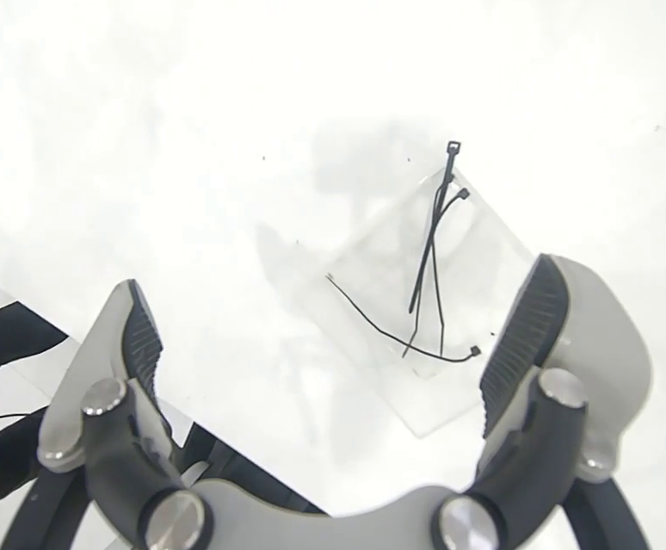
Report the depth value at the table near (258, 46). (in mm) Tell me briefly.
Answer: 190 millimetres, roughly.
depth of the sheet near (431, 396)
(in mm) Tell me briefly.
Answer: Looks like 223 millimetres.
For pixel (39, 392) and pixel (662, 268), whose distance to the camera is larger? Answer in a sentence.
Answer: That would be pixel (39, 392).
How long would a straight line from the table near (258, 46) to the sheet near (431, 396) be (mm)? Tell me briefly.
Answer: Just about 212 millimetres.
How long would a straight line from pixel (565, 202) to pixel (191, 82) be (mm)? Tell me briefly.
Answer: Approximately 202 millimetres.
